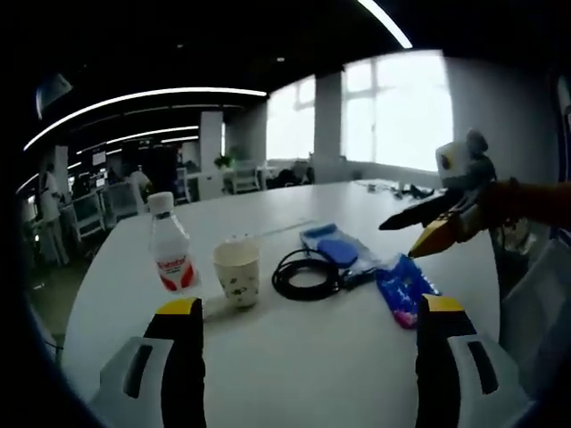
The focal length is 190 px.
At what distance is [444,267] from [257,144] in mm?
5157

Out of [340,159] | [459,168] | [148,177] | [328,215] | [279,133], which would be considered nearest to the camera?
[459,168]

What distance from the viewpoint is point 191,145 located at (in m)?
4.820

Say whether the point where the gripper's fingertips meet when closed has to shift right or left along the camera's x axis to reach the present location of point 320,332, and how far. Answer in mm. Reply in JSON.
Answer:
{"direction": "right", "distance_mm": 23}

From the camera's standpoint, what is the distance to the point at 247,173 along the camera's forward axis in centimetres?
325.7

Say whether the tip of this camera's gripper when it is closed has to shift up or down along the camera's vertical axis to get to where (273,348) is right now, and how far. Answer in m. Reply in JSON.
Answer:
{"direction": "down", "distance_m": 0.102}

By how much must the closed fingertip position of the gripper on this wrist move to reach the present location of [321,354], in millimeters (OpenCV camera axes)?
(22, 105, 53)

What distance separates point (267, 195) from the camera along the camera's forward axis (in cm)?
99.5

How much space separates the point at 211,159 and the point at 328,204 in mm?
5202

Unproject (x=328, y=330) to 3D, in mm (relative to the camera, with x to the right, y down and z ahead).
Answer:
(31, 143, 213)

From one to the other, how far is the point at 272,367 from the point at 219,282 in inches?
7.57

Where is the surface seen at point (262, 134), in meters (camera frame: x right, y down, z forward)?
(-1.079, -2.196, 4.462)

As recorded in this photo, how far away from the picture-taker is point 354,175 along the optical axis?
276.6 centimetres

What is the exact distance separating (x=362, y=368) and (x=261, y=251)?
321mm

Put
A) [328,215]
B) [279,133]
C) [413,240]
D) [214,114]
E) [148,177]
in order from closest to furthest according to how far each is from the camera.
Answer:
1. [413,240]
2. [328,215]
3. [148,177]
4. [279,133]
5. [214,114]

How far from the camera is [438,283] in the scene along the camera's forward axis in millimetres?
279

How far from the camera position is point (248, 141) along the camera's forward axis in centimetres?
504.4

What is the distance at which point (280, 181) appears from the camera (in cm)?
275.4

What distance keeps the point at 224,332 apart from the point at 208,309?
5.3 centimetres

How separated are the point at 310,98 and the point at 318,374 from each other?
3.854m

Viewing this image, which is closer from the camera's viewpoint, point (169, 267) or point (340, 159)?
point (169, 267)

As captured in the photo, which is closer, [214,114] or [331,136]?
[331,136]

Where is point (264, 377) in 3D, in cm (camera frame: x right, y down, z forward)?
(-4.2, 16.6, 14.4)

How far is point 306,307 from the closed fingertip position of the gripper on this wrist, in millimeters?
153

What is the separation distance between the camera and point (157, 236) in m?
0.161

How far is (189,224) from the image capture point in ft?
1.876

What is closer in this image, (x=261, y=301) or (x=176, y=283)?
(x=176, y=283)
